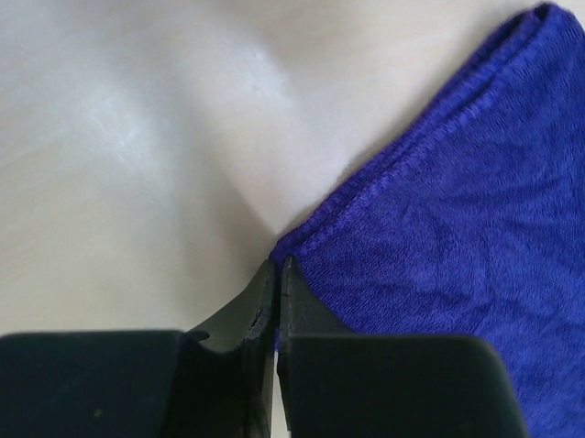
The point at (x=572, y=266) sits 0.17 m from the camera.
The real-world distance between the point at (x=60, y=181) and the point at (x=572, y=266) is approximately 0.23 m.
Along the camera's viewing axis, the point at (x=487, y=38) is 0.14 m out.
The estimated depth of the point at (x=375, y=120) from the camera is 0.15 m.
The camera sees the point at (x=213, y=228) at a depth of 0.15 m.
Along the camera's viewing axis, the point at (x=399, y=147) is 0.14 m out.
